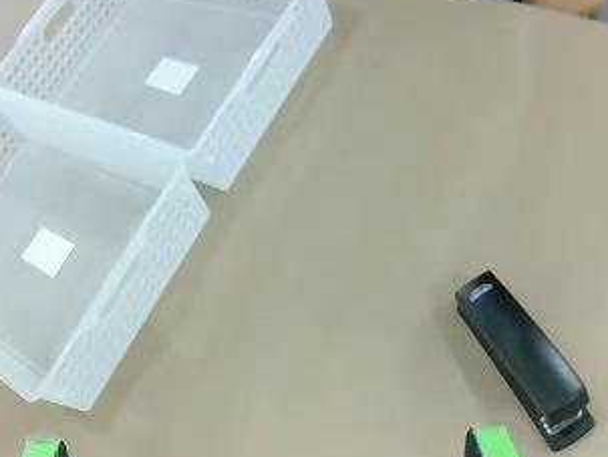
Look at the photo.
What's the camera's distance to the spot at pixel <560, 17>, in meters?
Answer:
0.582 meters
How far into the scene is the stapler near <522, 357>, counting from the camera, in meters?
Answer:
0.413 meters
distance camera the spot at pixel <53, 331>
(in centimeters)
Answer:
59.6 centimeters
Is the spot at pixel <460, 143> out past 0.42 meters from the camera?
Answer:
Yep
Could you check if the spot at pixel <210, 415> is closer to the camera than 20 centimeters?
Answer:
Nope
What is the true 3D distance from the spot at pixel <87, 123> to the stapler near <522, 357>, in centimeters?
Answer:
39.5 centimeters
